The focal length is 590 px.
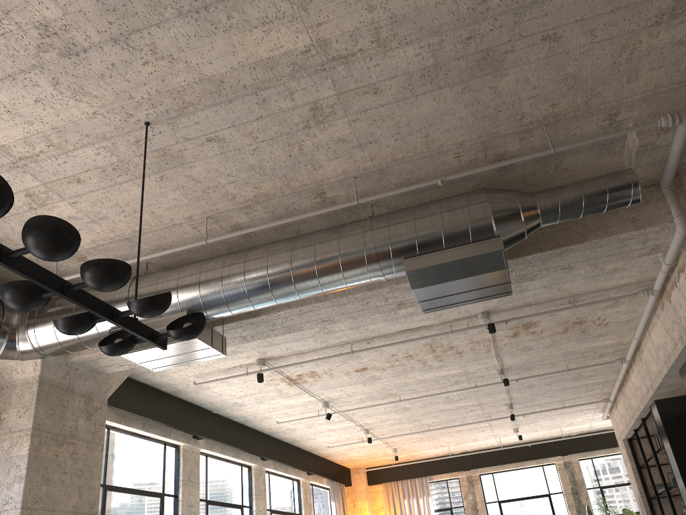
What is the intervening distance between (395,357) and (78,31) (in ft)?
17.5

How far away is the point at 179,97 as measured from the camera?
329cm

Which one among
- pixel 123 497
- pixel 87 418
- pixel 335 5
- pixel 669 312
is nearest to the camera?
pixel 335 5

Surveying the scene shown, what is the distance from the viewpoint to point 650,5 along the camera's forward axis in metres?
3.07

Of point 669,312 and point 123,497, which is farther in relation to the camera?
point 123,497

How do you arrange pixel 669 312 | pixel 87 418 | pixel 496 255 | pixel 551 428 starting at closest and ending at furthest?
pixel 496 255 < pixel 87 418 < pixel 669 312 < pixel 551 428

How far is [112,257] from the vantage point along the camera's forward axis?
15.5 ft

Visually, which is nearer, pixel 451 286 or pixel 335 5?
pixel 335 5

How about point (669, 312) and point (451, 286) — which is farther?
point (669, 312)

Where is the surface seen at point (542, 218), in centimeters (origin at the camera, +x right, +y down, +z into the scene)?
(132, -26, 392)

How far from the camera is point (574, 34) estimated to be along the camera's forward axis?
3.19 meters

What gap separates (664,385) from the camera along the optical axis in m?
7.33

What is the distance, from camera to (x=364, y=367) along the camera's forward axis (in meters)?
7.50

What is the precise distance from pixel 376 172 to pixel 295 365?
11.1 feet

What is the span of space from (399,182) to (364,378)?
426 cm

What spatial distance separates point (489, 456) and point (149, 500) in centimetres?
904

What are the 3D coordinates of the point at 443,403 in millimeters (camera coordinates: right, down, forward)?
(1618, 2354, 9600)

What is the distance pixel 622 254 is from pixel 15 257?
4119 millimetres

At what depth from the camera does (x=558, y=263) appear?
4579mm

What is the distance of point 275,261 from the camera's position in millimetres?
4211

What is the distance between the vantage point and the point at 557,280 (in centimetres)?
573

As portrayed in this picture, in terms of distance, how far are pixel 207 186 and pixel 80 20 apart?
1433mm

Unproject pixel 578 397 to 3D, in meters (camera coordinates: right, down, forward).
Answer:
(4.08, 2.43, 10.30)
